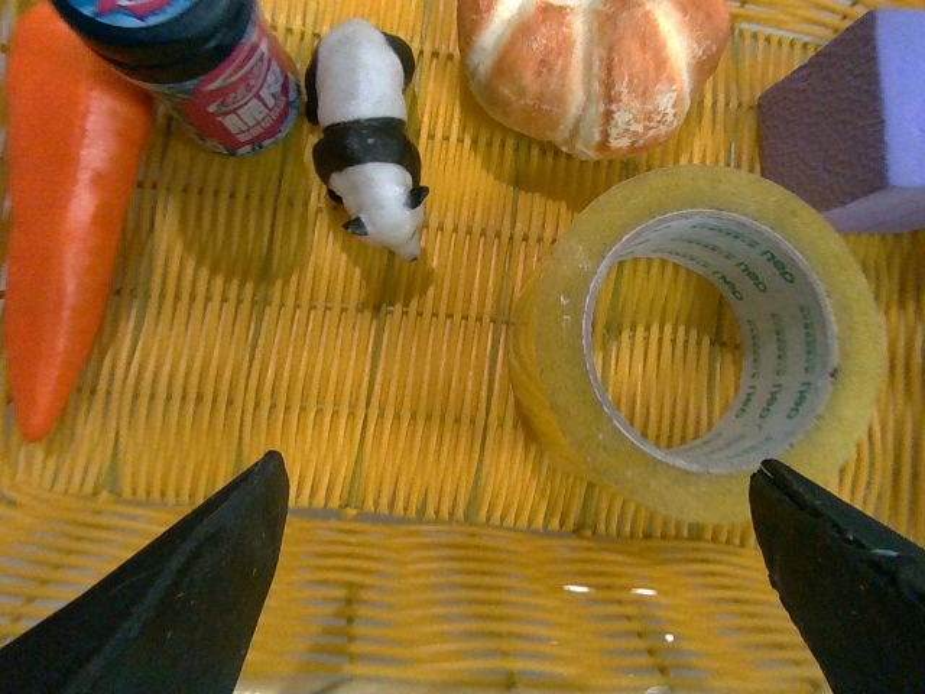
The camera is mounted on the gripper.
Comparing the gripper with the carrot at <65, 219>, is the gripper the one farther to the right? Yes.
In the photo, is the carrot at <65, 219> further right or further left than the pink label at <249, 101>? Left.
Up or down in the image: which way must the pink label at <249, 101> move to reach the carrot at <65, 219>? Down.
